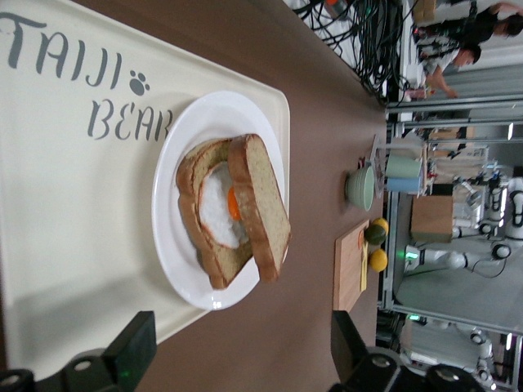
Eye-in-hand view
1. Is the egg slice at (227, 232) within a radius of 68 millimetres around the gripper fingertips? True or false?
false
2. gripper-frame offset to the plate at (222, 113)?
left: 36 millimetres / up: 140 millimetres / forward: 198 millimetres
